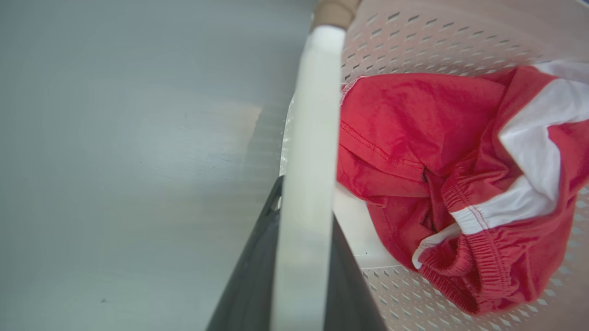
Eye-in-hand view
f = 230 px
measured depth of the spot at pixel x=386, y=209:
212 millimeters
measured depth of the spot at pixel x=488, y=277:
150 millimeters
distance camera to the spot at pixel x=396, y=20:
129 millimeters
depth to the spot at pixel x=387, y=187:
200 millimeters
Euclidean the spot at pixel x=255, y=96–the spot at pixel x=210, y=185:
93 millimeters
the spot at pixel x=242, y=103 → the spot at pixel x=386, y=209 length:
168 millimeters
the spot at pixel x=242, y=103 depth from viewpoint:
209 millimeters
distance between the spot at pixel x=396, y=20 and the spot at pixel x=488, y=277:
179 millimeters
